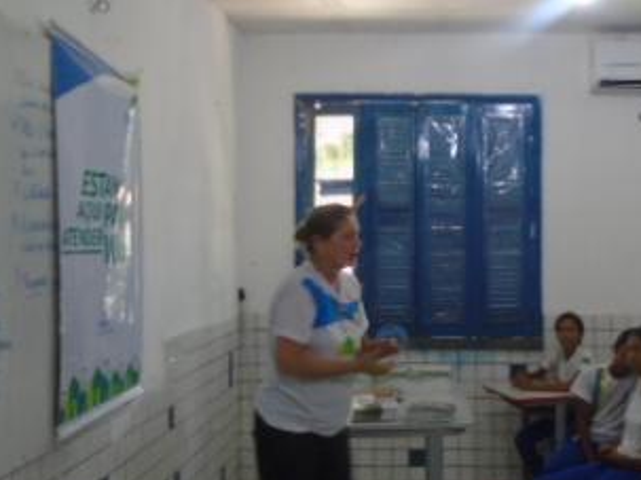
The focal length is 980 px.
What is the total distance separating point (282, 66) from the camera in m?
6.18

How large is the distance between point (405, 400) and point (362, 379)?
1.11m

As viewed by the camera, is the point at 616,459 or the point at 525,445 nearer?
the point at 616,459

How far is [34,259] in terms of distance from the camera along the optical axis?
2.88 m

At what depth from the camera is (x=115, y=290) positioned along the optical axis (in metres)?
3.58

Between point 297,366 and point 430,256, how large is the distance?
294 centimetres

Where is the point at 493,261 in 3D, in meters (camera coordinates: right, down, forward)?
(1.08, 0.13, 6.04)

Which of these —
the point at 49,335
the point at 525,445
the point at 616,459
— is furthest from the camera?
the point at 525,445

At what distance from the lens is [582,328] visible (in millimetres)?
5825

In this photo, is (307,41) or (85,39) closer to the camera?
(85,39)

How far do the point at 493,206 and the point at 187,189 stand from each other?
6.92 ft

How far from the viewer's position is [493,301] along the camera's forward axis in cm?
604

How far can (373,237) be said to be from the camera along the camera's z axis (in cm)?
611

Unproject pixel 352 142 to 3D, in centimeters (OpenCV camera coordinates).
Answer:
(20, -61, 617)

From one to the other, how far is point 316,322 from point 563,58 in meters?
3.43

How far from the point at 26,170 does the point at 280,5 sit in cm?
292

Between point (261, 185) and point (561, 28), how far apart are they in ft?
6.85

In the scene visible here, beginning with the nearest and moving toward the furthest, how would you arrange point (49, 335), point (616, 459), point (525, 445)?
point (49, 335)
point (616, 459)
point (525, 445)

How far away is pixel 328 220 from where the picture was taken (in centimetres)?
341

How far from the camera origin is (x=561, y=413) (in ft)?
17.0

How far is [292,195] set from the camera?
20.2ft

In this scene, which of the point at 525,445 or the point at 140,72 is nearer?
the point at 140,72

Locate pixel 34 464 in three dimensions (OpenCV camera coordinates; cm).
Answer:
(-81, 64, 291)
